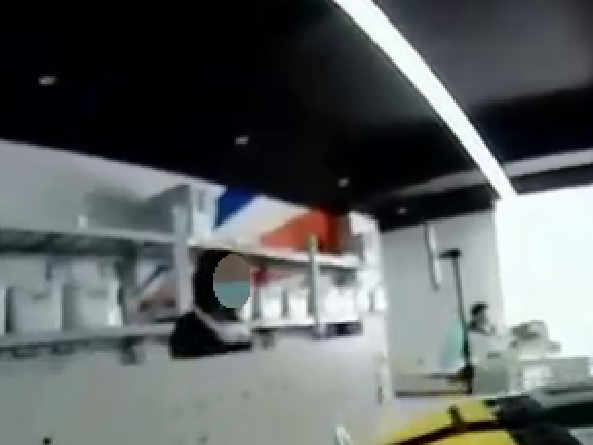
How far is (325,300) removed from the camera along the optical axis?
4.195 meters

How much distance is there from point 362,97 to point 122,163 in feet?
6.203

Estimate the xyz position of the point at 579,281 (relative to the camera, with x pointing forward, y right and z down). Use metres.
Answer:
(4.599, 3.502, 0.574)

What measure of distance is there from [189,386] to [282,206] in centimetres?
429.4

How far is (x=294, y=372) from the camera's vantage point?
0.413 metres

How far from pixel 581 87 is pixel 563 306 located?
280.5cm

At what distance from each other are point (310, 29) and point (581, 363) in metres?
2.895

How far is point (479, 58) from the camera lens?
2.987 meters

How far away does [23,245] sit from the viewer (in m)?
2.176

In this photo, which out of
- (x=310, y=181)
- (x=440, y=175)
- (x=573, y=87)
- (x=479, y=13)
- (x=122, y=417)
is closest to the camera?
(x=122, y=417)

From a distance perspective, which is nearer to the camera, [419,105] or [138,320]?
[138,320]

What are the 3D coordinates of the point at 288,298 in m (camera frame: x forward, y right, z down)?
(3.620, -0.070, 0.631)

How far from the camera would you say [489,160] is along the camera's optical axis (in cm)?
407.7

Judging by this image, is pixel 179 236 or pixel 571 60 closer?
pixel 179 236

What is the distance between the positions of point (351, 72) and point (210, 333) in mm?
2163

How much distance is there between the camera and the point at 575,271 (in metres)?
4.663

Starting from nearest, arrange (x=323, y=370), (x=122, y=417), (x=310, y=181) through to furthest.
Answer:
(x=122, y=417)
(x=323, y=370)
(x=310, y=181)

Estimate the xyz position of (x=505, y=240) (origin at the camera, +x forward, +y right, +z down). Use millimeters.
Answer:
(5230, 2691, 146)

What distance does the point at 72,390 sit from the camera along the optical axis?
23.5 cm

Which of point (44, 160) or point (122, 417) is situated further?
point (44, 160)

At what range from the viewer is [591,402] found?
5.02 inches

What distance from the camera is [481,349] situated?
3.456m

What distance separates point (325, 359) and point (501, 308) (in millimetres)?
5138
